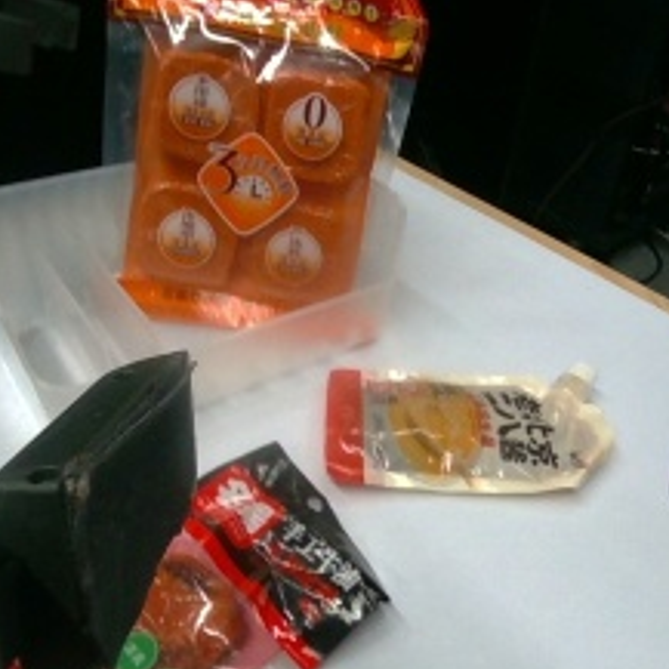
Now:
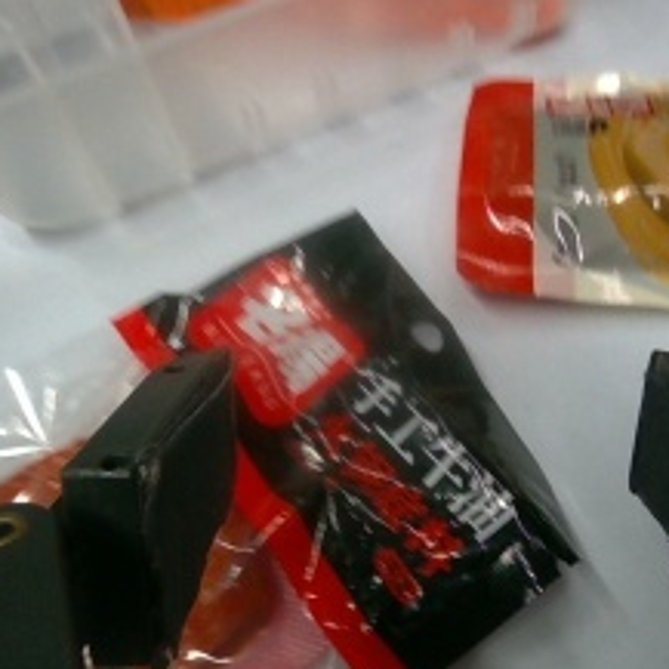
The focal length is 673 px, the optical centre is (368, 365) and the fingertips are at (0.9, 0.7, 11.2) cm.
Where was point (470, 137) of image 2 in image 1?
[329, 403]
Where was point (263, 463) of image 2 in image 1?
[240, 565]
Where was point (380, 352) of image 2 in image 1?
[293, 511]
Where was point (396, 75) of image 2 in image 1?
[286, 361]
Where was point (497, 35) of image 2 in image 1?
[341, 343]
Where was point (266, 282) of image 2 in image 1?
[231, 477]
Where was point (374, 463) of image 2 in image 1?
[295, 563]
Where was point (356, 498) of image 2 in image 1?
[288, 579]
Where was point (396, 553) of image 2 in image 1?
[308, 599]
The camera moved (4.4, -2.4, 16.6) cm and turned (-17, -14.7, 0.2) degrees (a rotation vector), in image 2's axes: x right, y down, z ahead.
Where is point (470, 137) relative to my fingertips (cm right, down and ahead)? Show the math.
Same point in image 1: (329, 403)
Lens distortion: small
With the camera's turn undone = (329, 403) rotated by (17, 14.7, -0.2) degrees = (506, 198)
Shift in y = 198 - 137 = 61 px
Pixels from centre = 198 - 365 = -167 px
Depth = (focal length × move down - pixels from centre × move ahead) / shift = (673 × (-2.4) - (-167) × 16.6) / 61 = (-1615.2 - (-2772.2)) / 61 = 1157 / 61 = 19.0 cm
Right of the camera = (x - centre x) × depth / focal length = (470 - 368) × 19.0 / 673 = 2.9 cm
Down from the camera = (y - centre y) × depth / focal length = (137 - 365) × 19.0 / 673 = -6.4 cm
From the fingertips = (right, down, depth) - fingertips = (2.9, -6.4, 19.0) - (0.9, 0.7, 11.2) = (2.0, -7.1, 7.8) cm
Would closing now pinch that exact spot? no
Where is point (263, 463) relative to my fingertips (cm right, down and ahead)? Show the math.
Same point in image 1: (240, 565)
Lens distortion: small
With the camera's turn undone = (240, 565) rotated by (17, 14.7, -0.2) degrees = (417, 357)
Shift in x = 417 - 263 = 154 px
Pixels from centre = 417 - 368 = 49 px
Depth = (focal length × move right - pixels from centre × move ahead) / shift = (673 × 4.4 - 49 × 16.6) / 154 = (2961.2 - 813.4) / 154 = 2147.8 / 154 = 13.9 cm
Right of the camera = (x - centre x) × depth / focal length = (263 - 368) × 13.9 / 673 = -2.2 cm
Down from the camera = (y - centre y) × depth / focal length = (463 - 365) × 13.9 / 673 = 2.0 cm
From the fingertips = (right, down, depth) - fingertips = (-2.2, 2.0, 13.9) - (0.9, 0.7, 11.2) = (-3.1, 1.3, 2.7) cm
Would closing now pinch that exact spot? no
